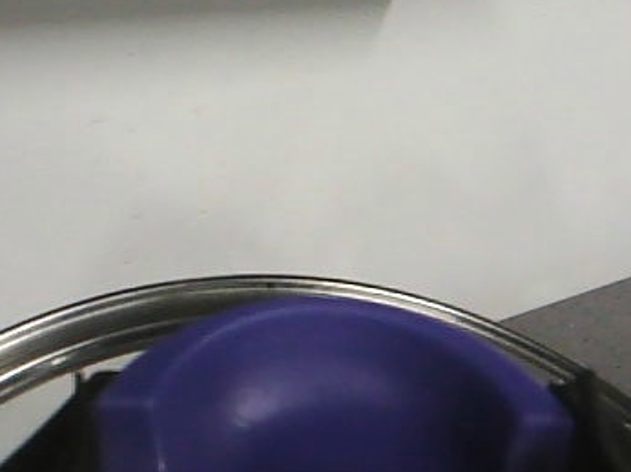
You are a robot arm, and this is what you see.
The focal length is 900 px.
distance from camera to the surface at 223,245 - 51 cm
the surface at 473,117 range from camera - 57 cm
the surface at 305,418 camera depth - 11 cm
